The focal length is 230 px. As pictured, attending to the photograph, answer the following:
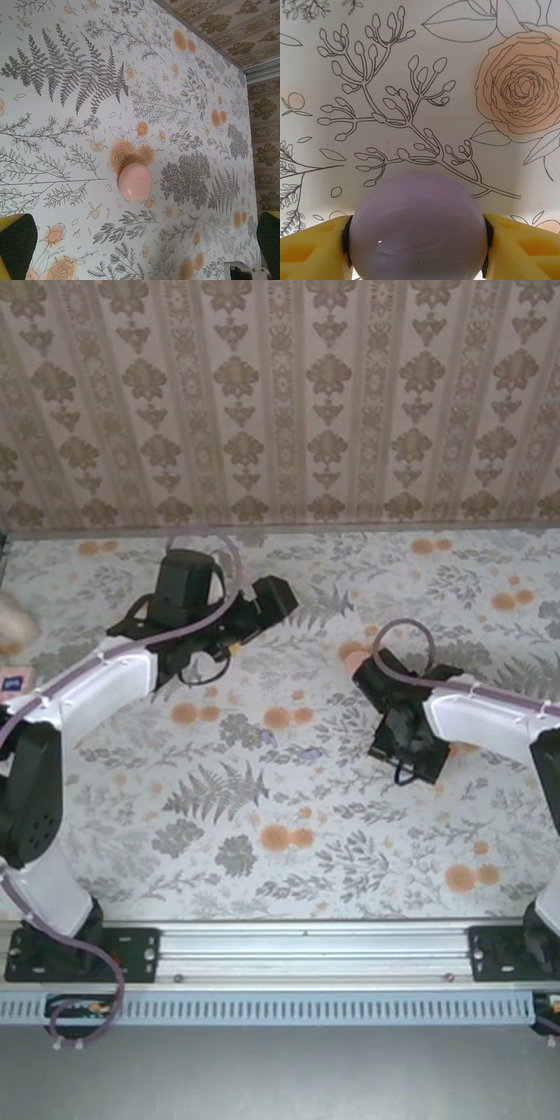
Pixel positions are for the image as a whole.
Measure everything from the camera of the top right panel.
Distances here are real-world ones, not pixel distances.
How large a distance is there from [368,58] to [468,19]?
0.038 meters

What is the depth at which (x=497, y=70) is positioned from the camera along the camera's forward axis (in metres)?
0.085

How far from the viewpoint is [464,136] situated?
9.2 centimetres

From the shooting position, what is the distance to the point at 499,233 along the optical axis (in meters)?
0.075

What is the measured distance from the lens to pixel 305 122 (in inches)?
3.58

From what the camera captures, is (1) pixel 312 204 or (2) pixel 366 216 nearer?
(2) pixel 366 216

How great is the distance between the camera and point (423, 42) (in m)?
0.083

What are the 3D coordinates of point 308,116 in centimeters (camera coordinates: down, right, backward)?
(-0.9, -4.5, -9.0)

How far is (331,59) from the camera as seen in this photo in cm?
8.4

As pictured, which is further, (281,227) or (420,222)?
(281,227)

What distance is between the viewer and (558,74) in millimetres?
85

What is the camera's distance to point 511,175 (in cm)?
9.6

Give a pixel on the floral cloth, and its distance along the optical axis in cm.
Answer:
(401, 87), 8.7 cm

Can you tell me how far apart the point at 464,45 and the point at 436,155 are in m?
0.044

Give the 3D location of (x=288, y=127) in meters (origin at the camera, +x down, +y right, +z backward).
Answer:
(-0.005, -0.054, -0.092)

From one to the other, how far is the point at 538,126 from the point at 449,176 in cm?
4.1

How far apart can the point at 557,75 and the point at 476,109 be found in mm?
32

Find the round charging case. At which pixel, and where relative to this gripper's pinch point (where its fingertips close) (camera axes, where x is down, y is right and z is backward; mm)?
(417,227), offset (-6, 0, 17)

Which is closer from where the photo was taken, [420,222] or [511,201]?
[420,222]
